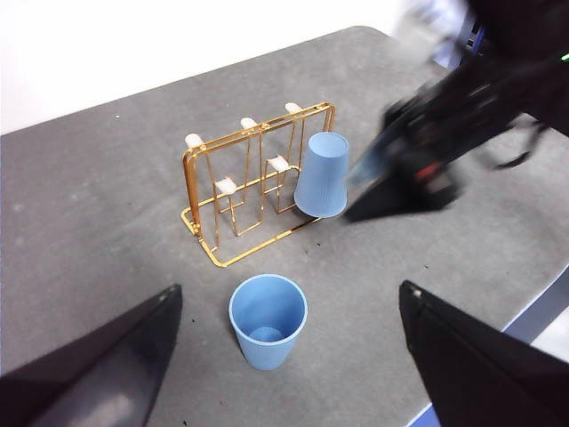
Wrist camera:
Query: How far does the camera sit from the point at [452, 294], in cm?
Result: 57.8 cm.
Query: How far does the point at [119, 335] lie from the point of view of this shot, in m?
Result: 0.094 m.
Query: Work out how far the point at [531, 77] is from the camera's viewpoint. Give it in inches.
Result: 11.8 in.
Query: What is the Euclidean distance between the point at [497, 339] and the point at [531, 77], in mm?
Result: 278 mm.
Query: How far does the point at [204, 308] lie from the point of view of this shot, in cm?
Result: 54.4 cm.
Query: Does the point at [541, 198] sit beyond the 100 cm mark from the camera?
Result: No.
